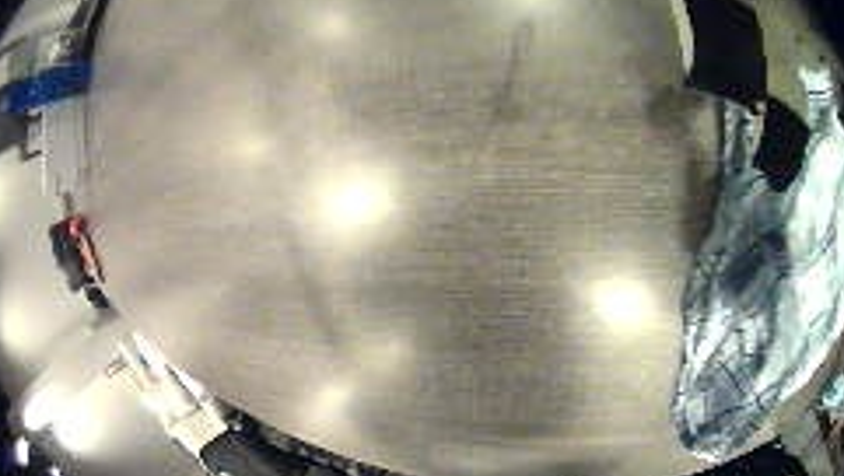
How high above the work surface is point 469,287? ~0 mm
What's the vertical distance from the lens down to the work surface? ~111 mm
